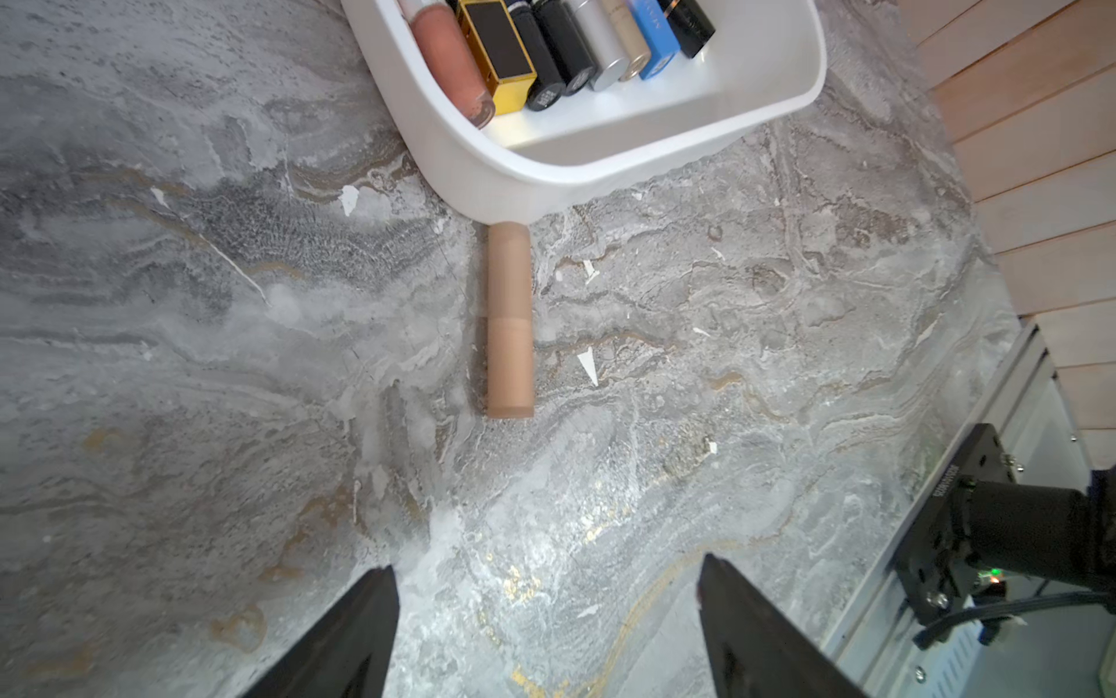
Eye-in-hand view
### What distance is the tan cylindrical tube at (x=509, y=238) from the camera at? Answer in inches. No need to be exact. Reply in plain English.
Estimated at 7 inches.

### How long do you think the tan cylindrical tube at (x=509, y=238) is? Answer in inches. No need to be exact. Reply in plain English.
I'd put the tan cylindrical tube at (x=509, y=238) at 3 inches.

